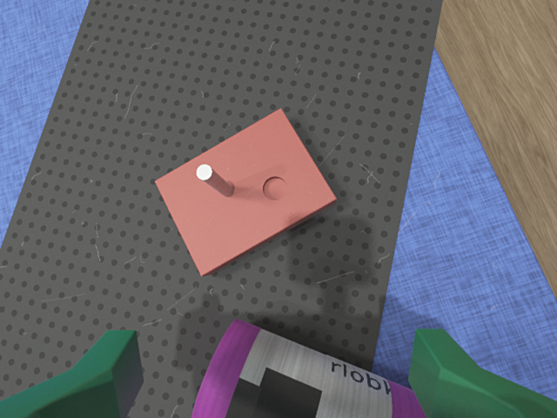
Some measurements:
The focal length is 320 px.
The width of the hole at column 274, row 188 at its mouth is 1.5 cm.
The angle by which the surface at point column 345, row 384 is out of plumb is 34°.
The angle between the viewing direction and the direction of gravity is 11°.
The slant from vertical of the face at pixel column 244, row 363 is 55°.
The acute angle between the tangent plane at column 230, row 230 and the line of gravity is 90°.
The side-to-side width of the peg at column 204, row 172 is 0.7 cm.
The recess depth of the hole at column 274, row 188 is 0.4 cm.
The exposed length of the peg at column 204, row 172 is 4.3 cm.
